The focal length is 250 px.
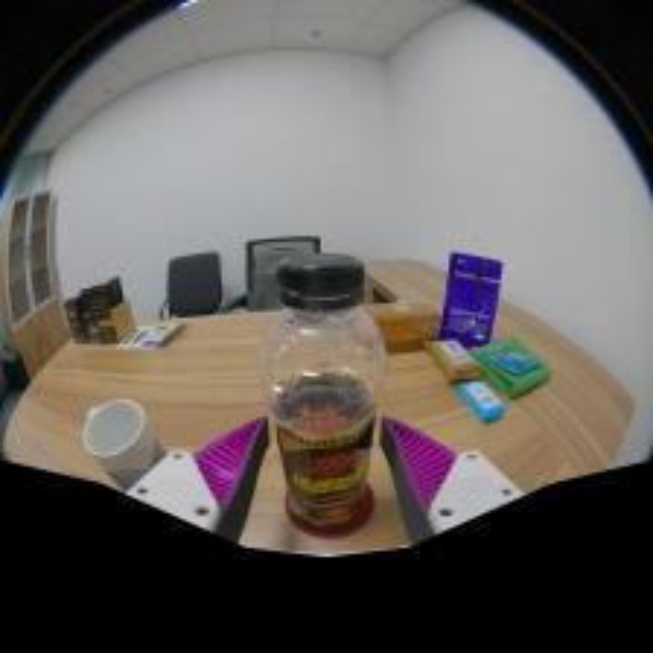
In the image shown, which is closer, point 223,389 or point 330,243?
point 223,389

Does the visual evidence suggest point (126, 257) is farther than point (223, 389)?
Yes

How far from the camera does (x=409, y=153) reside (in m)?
1.353

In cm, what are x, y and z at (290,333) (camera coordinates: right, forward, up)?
(-1.6, 10.6, -0.4)

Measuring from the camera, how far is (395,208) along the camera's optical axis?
5.588 feet

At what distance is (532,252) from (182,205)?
196.2 cm

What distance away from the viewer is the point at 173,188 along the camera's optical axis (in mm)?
1319

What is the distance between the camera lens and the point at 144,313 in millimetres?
1582

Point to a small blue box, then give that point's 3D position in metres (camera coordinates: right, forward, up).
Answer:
[482, 403], at (0.221, 0.303, -0.113)

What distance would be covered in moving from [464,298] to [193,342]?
1.997ft

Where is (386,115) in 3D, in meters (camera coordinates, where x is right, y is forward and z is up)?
(0.445, 1.395, 1.605)

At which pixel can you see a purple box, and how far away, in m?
[473, 287], 0.466 m

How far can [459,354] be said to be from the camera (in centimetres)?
41.4

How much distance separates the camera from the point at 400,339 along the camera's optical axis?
47.7cm

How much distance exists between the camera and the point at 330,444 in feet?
0.373

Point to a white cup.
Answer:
(118,438)

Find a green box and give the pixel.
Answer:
(517, 368)

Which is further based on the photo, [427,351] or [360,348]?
[427,351]

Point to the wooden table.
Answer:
(205, 380)

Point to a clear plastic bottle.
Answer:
[325,374]

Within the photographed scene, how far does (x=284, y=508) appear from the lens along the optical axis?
0.201 m

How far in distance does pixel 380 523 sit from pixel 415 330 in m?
0.363

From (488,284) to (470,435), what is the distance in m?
0.323
